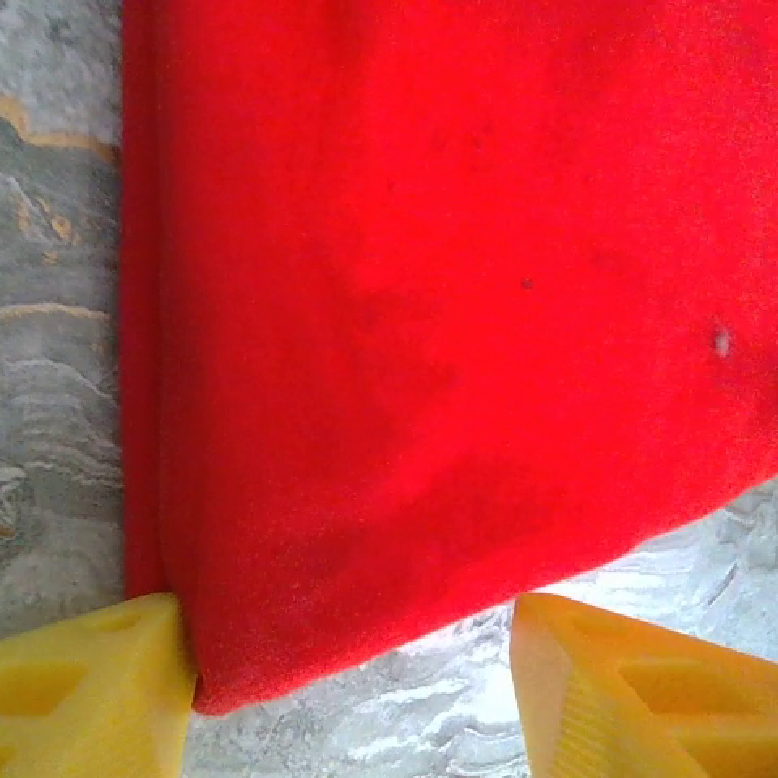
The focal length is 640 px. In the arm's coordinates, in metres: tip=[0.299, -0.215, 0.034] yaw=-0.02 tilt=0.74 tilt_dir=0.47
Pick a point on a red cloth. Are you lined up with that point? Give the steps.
Red cloth: at (501, 260)
Going straight down, the gripper lands at: (317, 606)
Offset right in the picture ≈ 0.047 m
Offset up in the picture ≈ 0.056 m
Picture right, in the arm's axes = (cos(yaw), sin(yaw)) = (cos(-0.02), sin(-0.02)) = (1.000, -0.020)
Picture up, in the arm's axes = (-sin(yaw), cos(yaw)) = (0.020, 1.000)
Move = offset right * picture right + offset up * picture up = 0.047 * (1.000, -0.020) + 0.056 * (0.020, 1.000) = (0.048, 0.055) m
Goal = tip + move = (0.299, -0.215) + (0.048, 0.055) = (0.347, -0.160) m
Distance to move = sqrt(0.048^2 + 0.055^2) = 0.073 m
Lined up (within 0.02 m)? 0.073 >= 0.02, so no
